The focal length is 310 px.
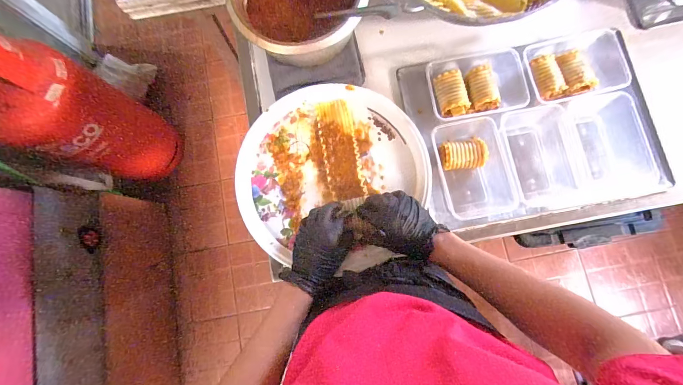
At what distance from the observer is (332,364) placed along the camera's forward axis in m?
0.290

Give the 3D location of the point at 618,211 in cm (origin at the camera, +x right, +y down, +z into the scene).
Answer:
(52.3, 3.7, 59.4)

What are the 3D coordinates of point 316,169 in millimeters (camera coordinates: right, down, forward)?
(-49, -45, 604)

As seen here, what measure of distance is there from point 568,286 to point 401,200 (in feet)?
4.258

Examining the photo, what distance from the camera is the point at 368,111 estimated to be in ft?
2.028

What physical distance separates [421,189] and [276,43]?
1.168ft

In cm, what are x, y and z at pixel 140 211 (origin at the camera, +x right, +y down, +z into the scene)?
(-81.2, 7.8, 126.6)

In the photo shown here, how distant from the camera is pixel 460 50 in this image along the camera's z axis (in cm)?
66.5

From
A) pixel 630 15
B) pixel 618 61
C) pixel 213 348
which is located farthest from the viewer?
pixel 213 348

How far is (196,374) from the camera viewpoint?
128.0 cm

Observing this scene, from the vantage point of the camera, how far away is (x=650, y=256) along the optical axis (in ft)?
4.443

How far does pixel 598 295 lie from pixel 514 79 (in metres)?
1.285

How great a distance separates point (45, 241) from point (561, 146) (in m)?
1.279

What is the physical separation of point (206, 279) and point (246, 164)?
1021 mm

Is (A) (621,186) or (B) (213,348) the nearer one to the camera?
(A) (621,186)

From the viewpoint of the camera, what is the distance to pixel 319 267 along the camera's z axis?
49.6 centimetres

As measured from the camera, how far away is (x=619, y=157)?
583 mm

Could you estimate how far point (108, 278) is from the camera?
3.632 ft

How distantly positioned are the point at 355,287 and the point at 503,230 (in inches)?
12.21

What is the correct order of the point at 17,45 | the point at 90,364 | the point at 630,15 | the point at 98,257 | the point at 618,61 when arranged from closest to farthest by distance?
1. the point at 618,61
2. the point at 630,15
3. the point at 17,45
4. the point at 90,364
5. the point at 98,257

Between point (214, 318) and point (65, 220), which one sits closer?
point (65, 220)

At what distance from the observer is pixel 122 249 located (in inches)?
46.08

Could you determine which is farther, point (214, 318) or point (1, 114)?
point (214, 318)
